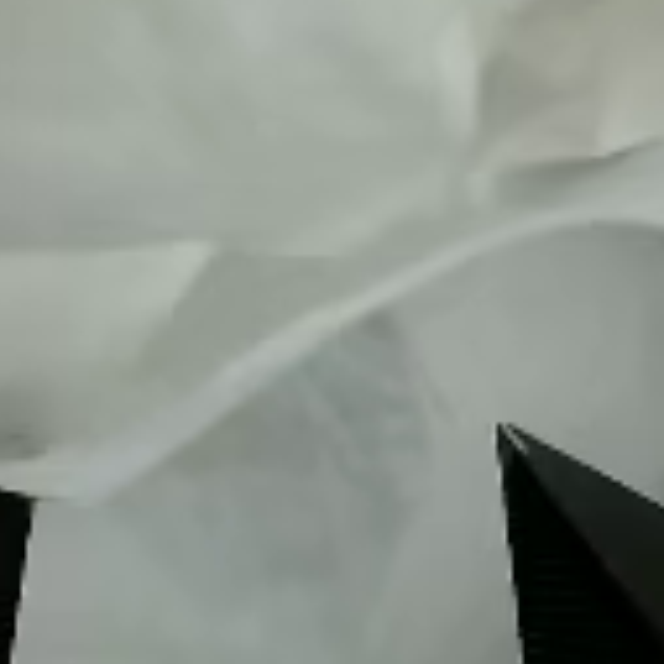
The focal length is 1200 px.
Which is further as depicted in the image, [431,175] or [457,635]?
[457,635]

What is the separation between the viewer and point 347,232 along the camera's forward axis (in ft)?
0.85

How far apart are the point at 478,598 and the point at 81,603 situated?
0.12 metres

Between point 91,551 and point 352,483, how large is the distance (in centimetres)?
6.8

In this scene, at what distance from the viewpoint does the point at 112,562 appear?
301 millimetres

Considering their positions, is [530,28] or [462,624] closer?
[530,28]

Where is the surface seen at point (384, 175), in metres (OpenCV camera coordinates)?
(0.011, -0.033, 0.252)

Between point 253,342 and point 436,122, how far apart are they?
64 millimetres

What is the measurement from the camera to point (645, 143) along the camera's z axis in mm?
262

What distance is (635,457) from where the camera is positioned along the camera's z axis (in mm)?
338

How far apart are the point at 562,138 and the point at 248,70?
0.07 metres

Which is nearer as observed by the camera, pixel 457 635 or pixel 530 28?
pixel 530 28

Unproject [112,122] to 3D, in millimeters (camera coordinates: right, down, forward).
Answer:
(-41, -39, 221)

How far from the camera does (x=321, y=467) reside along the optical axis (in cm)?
30.2

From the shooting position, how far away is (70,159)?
0.728 ft

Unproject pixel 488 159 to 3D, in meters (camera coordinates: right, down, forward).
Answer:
(0.034, -0.037, 0.259)

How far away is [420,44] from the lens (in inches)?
9.25

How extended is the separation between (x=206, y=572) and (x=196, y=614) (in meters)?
0.01

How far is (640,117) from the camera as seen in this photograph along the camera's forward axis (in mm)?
255

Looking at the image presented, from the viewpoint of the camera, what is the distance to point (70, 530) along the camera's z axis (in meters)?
0.29
